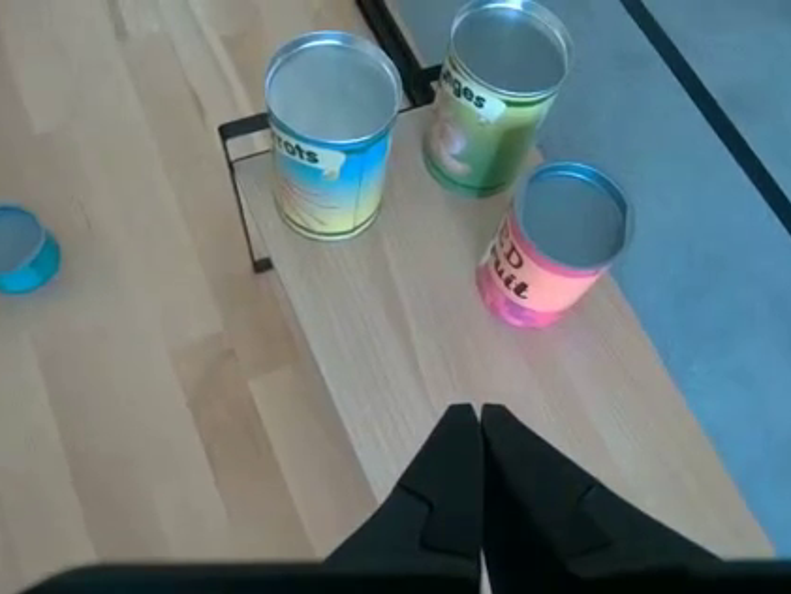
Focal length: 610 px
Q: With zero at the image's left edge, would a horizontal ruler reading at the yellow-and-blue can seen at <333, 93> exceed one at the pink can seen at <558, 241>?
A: no
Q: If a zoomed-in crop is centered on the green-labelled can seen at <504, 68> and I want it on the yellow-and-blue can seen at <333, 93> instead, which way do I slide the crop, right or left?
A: left
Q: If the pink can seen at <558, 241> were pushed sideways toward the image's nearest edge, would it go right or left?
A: right
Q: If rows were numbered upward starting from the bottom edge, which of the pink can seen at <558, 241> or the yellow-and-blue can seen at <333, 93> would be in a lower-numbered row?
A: the pink can
